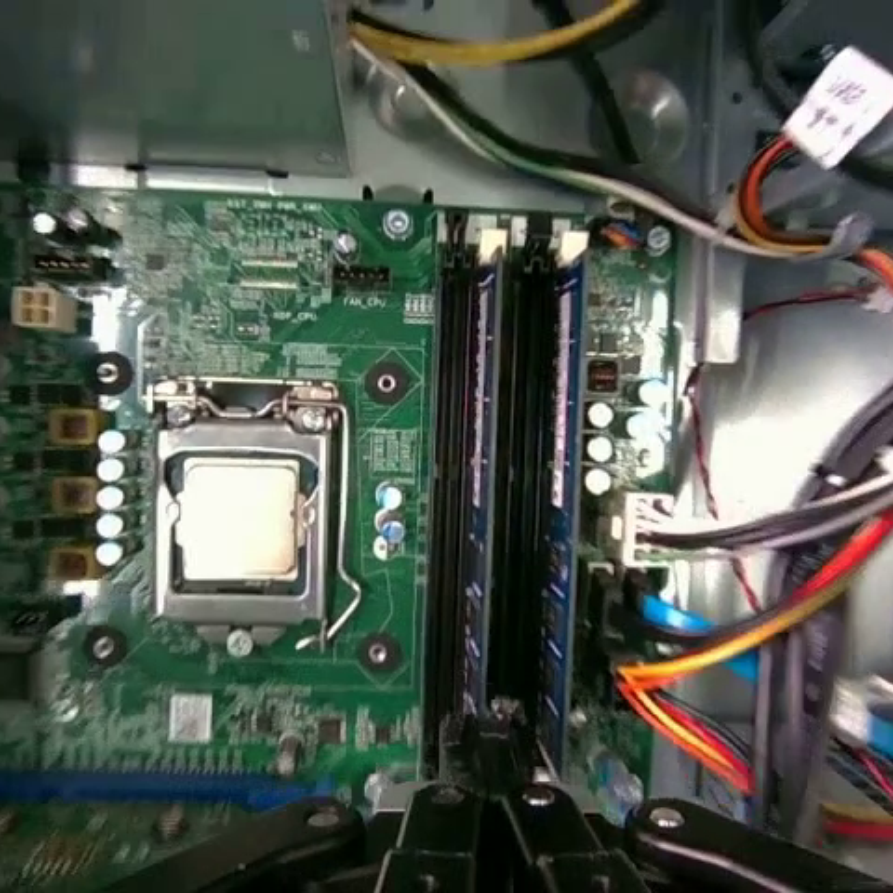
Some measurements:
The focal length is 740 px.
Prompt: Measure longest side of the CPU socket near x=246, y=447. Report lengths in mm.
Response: 66 millimeters.

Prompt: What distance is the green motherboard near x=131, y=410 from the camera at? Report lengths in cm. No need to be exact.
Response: 20 centimeters.

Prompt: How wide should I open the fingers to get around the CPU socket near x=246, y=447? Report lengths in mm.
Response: 46 millimeters.

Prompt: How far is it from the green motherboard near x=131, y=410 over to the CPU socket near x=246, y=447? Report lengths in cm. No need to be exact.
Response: 3 centimeters.

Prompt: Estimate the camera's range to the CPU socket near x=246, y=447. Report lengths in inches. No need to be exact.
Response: 8 inches.

